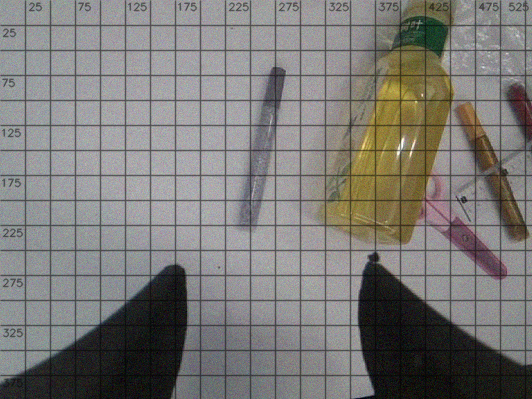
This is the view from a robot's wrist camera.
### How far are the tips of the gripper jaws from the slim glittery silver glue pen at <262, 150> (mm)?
roughly 196mm

